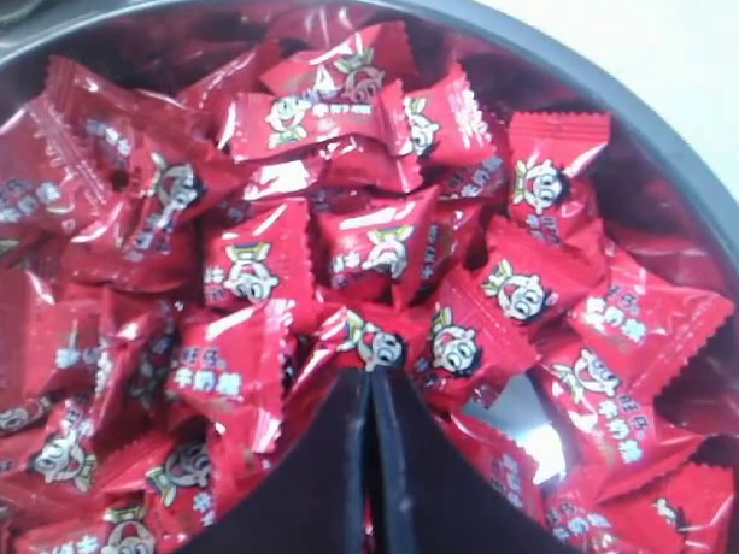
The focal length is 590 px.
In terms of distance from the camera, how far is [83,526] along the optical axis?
0.134 m

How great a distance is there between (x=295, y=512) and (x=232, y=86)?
0.115 meters

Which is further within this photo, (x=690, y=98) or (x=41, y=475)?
(x=690, y=98)

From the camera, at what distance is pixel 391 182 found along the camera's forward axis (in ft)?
0.464

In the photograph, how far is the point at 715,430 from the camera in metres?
0.136

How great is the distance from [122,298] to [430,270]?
2.66 inches

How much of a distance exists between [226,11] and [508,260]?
0.308ft

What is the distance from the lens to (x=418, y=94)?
5.62 inches

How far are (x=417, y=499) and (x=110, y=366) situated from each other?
81 mm

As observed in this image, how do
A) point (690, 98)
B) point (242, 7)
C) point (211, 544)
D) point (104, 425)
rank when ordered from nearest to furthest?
point (211, 544) → point (104, 425) → point (242, 7) → point (690, 98)

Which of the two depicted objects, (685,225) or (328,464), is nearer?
(328,464)

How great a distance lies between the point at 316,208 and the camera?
141mm

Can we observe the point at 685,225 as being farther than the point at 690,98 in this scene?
No

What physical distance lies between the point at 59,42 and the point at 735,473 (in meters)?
0.182

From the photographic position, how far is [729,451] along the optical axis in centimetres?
13.2

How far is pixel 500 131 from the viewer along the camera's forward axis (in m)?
0.145

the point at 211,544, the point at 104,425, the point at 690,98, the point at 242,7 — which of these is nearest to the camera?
the point at 211,544

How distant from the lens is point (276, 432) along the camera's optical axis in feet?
0.403

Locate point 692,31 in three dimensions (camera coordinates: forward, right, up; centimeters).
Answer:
(17.9, 9.9, 7.5)

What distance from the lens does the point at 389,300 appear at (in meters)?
0.137

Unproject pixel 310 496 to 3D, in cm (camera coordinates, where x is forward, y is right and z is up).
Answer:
(7.4, -0.7, -2.7)

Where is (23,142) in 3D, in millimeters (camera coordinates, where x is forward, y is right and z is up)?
(134, -78, 30)

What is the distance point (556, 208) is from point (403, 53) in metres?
0.052
